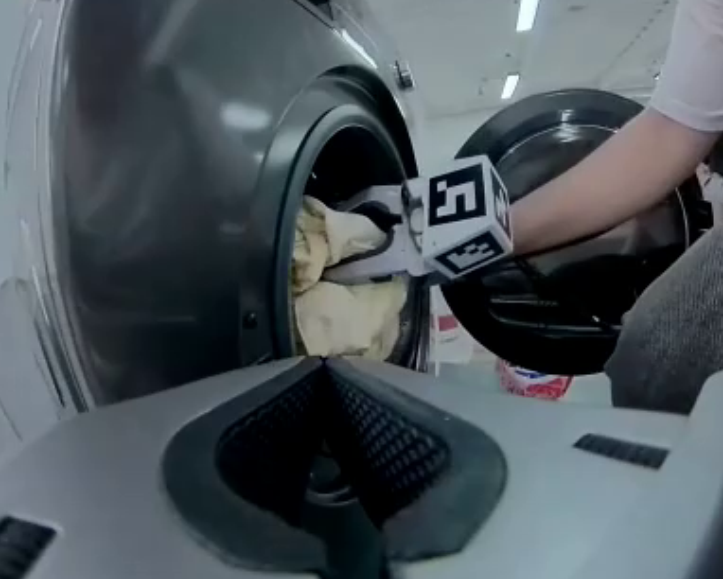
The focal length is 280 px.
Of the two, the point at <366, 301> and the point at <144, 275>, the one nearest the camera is the point at <144, 275>.
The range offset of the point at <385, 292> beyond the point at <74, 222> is 232 millimetres.
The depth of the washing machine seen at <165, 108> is 88 millimetres.
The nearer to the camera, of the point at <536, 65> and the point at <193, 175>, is the point at <193, 175>.
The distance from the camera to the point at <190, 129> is 101 millimetres.
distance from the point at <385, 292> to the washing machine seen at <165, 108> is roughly 251 millimetres
